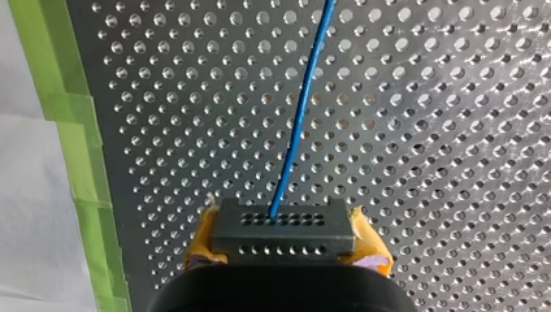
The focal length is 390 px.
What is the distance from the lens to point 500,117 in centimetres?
29.3

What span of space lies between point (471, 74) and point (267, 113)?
0.505 ft

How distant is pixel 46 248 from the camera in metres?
0.434

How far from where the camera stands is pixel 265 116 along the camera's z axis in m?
0.320

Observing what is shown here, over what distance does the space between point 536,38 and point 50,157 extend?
1.358ft

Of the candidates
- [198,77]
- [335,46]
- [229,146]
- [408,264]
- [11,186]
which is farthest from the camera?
[11,186]

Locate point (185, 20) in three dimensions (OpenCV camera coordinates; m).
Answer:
(-0.069, -0.111, 0.296)

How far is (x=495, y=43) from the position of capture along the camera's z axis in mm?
273

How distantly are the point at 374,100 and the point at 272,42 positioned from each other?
90mm

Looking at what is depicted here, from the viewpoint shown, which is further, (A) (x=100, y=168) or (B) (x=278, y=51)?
(A) (x=100, y=168)

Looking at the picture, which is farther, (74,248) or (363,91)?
(74,248)

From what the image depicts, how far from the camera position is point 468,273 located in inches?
14.19

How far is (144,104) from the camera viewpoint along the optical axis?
1.089 feet

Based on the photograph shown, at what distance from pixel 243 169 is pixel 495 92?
0.206m

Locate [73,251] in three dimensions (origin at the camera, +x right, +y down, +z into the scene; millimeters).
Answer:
(-220, 91, 425)

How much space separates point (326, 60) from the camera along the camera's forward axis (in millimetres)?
295

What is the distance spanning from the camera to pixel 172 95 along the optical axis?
12.86 inches
